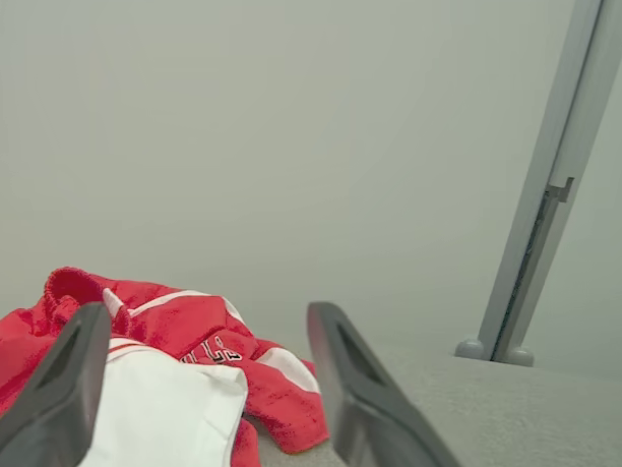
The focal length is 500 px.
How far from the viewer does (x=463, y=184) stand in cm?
75.4

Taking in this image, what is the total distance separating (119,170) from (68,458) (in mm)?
737

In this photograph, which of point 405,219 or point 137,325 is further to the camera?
point 405,219

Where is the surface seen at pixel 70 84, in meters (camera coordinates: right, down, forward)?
(-0.357, -0.225, 0.714)

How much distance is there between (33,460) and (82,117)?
76.3 cm

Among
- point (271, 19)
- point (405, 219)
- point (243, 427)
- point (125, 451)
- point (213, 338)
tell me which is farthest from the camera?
point (405, 219)

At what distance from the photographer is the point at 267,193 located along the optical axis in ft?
2.487

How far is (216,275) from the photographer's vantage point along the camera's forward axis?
2.609 feet

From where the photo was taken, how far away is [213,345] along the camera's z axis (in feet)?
1.079

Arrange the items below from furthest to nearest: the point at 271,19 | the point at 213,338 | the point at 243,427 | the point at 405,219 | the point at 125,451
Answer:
the point at 405,219 → the point at 271,19 → the point at 213,338 → the point at 243,427 → the point at 125,451

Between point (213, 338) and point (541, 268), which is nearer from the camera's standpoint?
point (213, 338)

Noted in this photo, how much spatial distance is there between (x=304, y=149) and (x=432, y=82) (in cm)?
18.7

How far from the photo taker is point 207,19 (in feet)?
2.272

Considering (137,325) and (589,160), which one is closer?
(137,325)

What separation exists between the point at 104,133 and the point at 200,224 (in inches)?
7.95

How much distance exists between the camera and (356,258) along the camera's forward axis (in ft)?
2.573

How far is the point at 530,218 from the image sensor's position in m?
0.768

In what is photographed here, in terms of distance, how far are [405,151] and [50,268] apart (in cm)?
59.9

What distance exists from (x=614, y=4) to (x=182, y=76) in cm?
55.4

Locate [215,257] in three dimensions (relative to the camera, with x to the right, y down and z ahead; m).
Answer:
(-0.152, 0.038, 0.787)

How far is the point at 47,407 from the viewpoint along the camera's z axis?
6.9 cm

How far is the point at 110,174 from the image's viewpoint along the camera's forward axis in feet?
2.462

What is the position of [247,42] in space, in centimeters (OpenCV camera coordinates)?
(-8.9, -26.1, 70.1)
